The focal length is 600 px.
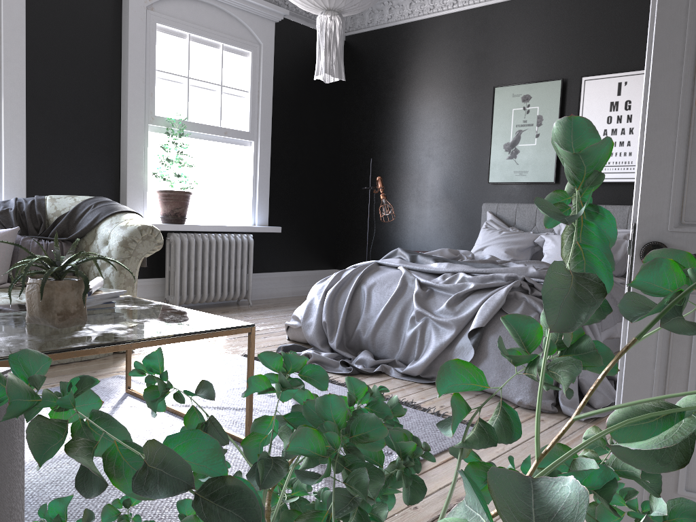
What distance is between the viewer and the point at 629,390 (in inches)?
72.4

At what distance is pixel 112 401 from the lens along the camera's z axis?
3.27 m

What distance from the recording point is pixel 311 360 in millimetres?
4218

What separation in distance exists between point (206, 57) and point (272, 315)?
2881 mm

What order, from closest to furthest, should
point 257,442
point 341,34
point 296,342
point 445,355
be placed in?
1. point 257,442
2. point 341,34
3. point 445,355
4. point 296,342

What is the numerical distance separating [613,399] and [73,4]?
5.54m

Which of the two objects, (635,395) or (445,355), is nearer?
(635,395)

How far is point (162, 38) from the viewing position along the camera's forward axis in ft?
20.0

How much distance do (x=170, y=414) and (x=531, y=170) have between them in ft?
15.8

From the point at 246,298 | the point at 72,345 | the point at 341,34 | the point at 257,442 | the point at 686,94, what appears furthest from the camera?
the point at 246,298

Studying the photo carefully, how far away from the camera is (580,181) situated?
0.95 ft

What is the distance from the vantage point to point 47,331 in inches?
91.8

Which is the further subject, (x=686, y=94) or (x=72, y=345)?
(x=72, y=345)

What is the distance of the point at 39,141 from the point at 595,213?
5959mm

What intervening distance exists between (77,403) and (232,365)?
3925mm

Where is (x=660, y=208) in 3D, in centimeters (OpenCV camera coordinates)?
(92, -19, 177)

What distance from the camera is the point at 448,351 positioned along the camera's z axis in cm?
395

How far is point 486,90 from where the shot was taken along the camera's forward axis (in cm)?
686

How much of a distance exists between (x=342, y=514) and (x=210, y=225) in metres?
6.25

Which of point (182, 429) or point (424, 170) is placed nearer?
point (182, 429)

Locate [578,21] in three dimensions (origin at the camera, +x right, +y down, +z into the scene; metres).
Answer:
(2.36, -2.57, 6.15)

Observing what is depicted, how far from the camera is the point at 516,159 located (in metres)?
6.60

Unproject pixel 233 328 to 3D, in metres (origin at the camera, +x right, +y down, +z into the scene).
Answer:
(-0.49, 0.24, 2.60)
